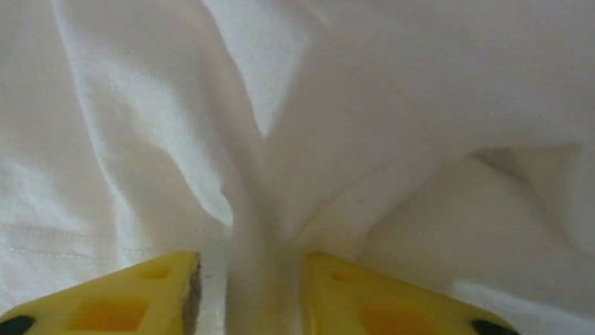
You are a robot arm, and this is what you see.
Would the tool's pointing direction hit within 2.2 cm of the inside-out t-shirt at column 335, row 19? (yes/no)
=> No
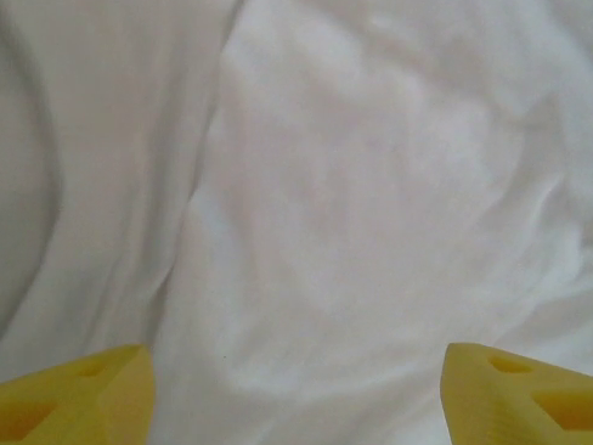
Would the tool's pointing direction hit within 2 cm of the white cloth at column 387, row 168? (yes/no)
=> No
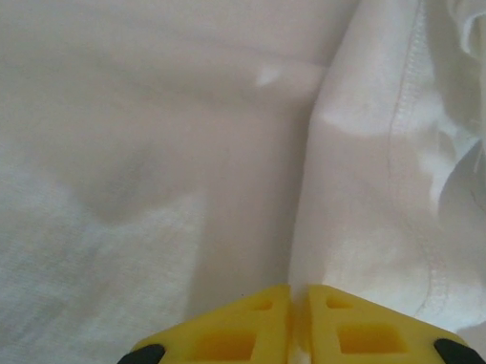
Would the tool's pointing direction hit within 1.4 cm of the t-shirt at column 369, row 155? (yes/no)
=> No
